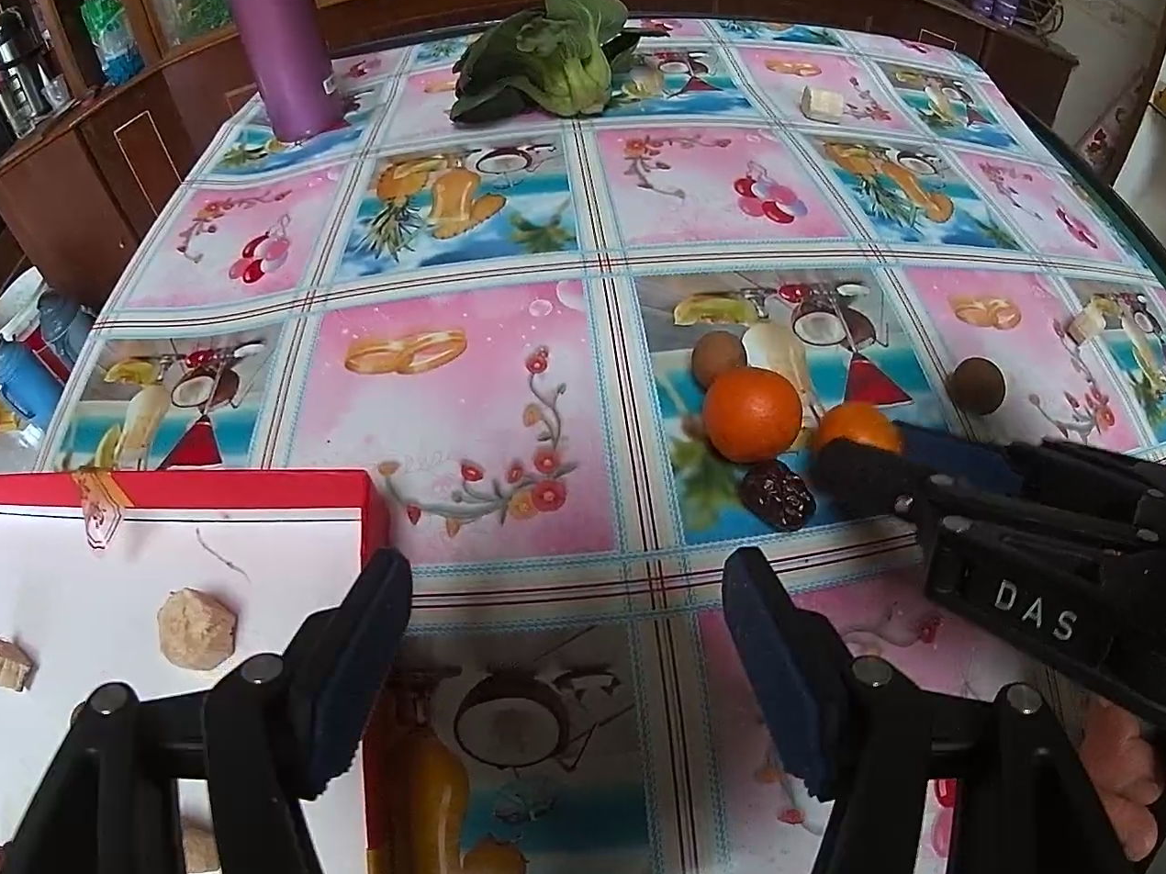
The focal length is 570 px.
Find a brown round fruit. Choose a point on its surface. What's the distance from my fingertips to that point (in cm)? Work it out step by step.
Where the fingertips would meet: pixel (563, 562), depth ≈ 13.1 cm
Brown round fruit: pixel (720, 351), depth ≈ 20.0 cm
Ahead = object depth − fingertip depth = 20.0 − 13.1 = 6.9 cm
Right of the fingertips ≈ 5.7 cm
Down from the fingertips ≈ -5.8 cm
Total distance = √(ahead² + right² + down²) = √(6.9² + 5.7² + (-5.8)²) = 10.7 cm
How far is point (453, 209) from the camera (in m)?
0.291
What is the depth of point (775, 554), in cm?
17.3
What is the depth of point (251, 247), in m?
0.292
